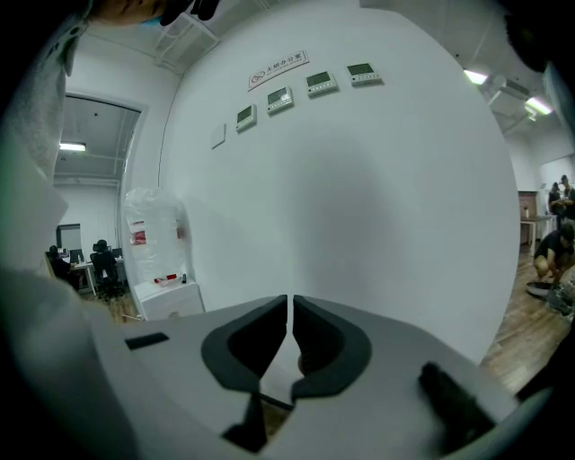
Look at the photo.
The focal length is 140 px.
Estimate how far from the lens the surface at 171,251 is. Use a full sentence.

From where the picture was taken, the surface at 171,251 is about 0.530 m away.

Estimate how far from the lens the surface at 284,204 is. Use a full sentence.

From where the picture was taken, the surface at 284,204 is about 0.361 m away.

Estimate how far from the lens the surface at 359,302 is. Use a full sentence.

From where the picture was taken, the surface at 359,302 is about 0.290 m away.

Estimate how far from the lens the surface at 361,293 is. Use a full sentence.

From where the picture was taken, the surface at 361,293 is about 0.289 m away.

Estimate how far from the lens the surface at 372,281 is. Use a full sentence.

From where the picture was taken, the surface at 372,281 is about 0.278 m away.

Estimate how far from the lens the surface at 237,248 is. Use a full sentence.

From where the picture was taken, the surface at 237,248 is about 0.447 m away.

